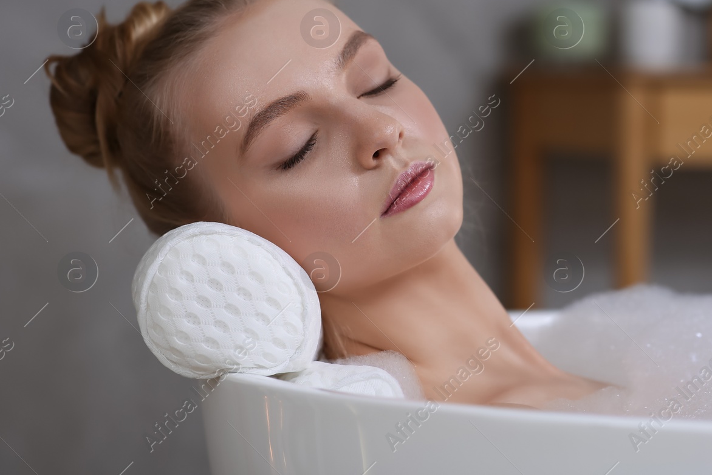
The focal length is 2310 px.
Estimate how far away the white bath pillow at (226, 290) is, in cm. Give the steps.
Edge pixels: (133, 300), (319, 300)
True span ≈ 10.9 cm
Apparent span = 319 - 133 = 186 px
Distance = focal length * true span / apparent span = 2310 * 10.9 / 186 = 135.4 cm
